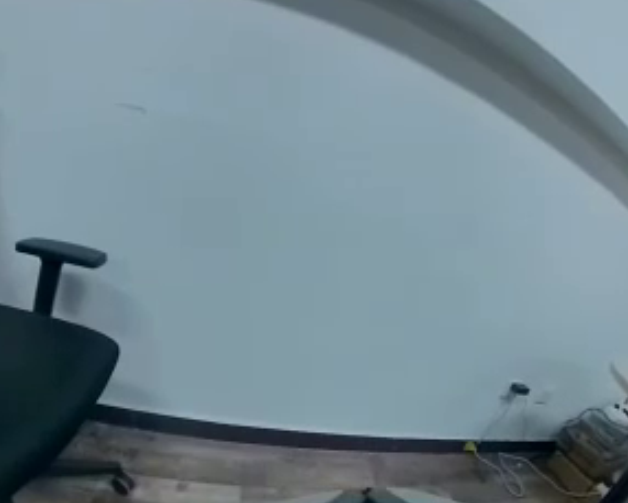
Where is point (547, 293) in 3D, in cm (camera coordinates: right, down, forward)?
(90.1, 13.1, 109.1)

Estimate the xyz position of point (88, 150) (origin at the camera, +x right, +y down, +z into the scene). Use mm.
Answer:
(-582, -278, 810)

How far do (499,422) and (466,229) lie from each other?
0.971 m

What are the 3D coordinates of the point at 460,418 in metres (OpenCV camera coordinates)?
(0.614, 0.699, 1.196)

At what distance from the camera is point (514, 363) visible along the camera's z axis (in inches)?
45.55

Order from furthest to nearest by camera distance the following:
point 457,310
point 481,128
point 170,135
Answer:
1. point 457,310
2. point 481,128
3. point 170,135

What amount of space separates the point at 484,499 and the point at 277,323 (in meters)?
1.092

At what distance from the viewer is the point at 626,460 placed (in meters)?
1.031

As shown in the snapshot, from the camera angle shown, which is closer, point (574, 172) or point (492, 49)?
point (492, 49)

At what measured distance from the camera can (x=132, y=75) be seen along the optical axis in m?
0.783

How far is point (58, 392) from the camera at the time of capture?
1.797 ft

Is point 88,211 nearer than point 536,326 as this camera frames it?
Yes

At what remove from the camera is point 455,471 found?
3.675ft

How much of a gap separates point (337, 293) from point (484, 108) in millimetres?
710

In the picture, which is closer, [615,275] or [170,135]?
[170,135]

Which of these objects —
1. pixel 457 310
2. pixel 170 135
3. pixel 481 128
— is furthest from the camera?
pixel 457 310

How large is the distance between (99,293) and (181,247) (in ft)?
0.936

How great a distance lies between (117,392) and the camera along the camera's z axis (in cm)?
97.3

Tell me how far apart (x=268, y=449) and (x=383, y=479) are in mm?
445

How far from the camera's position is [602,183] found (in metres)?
1.004

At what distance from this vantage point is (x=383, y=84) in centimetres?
86.0

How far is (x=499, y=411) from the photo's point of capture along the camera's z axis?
48.11 inches

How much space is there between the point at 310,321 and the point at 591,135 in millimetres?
1194
